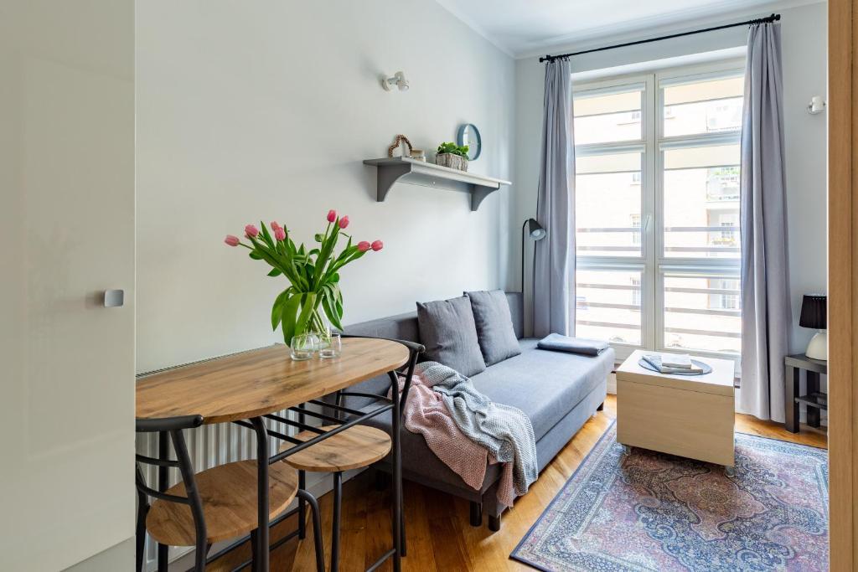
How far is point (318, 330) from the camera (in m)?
1.766
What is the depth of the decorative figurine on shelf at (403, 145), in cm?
286.1
